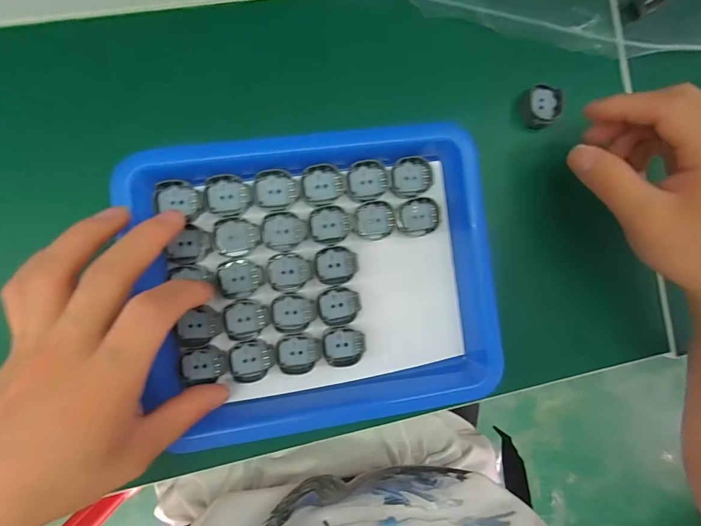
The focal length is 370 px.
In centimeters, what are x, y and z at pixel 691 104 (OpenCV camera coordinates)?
(17.2, -8.0, 18.5)

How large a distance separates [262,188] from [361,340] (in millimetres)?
115

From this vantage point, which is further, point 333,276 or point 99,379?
point 333,276

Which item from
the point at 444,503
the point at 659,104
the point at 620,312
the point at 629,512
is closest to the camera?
the point at 659,104

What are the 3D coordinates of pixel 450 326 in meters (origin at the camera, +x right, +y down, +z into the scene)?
(0.070, 0.044, 0.256)

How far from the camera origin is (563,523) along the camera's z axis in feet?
3.690

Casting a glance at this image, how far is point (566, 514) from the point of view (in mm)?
1138

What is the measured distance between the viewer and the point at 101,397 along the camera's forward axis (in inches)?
6.02

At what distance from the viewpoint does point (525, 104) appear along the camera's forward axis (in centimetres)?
25.6

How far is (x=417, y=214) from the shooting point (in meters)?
0.243

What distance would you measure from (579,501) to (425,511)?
120.2cm

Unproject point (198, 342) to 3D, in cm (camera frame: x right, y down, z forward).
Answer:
(-9.5, 4.9, 23.1)

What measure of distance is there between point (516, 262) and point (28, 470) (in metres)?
0.308

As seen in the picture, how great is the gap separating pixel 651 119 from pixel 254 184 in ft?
0.737

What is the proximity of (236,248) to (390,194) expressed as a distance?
0.343 feet

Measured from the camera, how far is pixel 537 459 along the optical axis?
3.821ft

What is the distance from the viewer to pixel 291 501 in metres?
0.253

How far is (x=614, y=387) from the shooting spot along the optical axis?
3.204 feet

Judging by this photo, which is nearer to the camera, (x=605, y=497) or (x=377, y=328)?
(x=377, y=328)

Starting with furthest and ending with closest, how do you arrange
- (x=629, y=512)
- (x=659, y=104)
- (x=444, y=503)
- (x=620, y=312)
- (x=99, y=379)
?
(x=629, y=512), (x=620, y=312), (x=444, y=503), (x=659, y=104), (x=99, y=379)

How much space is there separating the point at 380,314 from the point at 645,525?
49.03 inches

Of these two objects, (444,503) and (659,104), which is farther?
(444,503)

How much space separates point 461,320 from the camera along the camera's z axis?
0.253 metres
